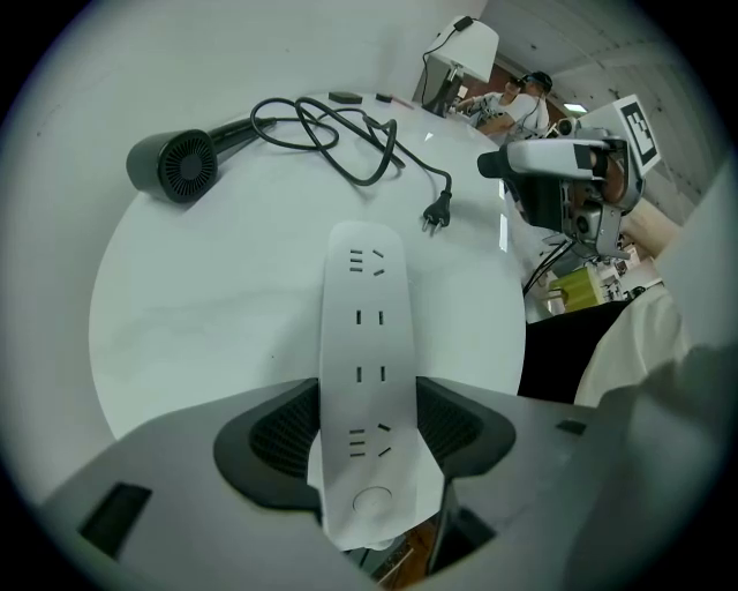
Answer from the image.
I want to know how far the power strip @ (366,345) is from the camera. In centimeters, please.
About 9.0 centimeters.
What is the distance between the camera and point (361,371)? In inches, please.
I'd estimate 3.3 inches.
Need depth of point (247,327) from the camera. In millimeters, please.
Approximately 107 millimeters.
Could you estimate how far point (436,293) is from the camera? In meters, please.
Its depth is about 0.150 meters.
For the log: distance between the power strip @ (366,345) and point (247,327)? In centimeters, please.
8.6 centimeters
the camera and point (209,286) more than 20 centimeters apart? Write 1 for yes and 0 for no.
0
